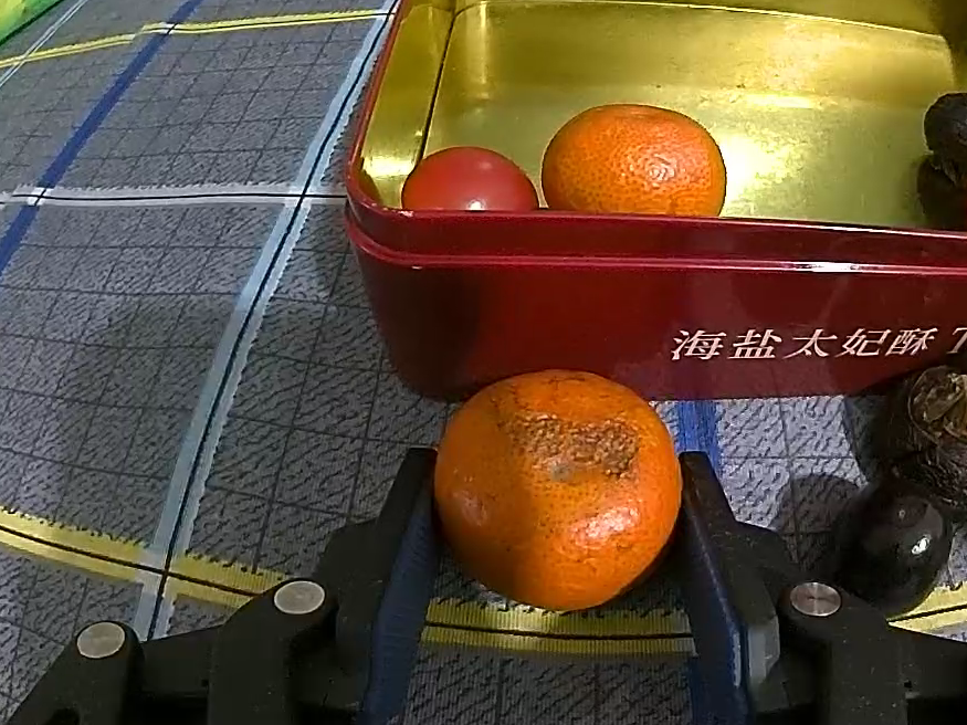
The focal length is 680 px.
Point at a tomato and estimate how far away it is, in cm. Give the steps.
Position in the image: (466, 184)
Endpoints: (407, 179), (528, 179)
Apparent size = 528 - 407 = 121 px
Real size ≈ 2.7 cm
Distance from the camera = focal length × real size / apparent size = 680 × 2.7 / 121 = 15.2 cm
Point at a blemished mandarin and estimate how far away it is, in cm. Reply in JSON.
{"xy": [556, 485], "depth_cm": 9.6}
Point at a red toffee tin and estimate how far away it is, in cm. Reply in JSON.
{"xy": [771, 306], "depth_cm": 11.6}
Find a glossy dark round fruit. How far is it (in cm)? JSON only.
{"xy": [894, 545], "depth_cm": 10.0}
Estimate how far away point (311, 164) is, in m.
0.19
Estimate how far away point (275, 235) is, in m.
0.17
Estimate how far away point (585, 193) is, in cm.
14.3
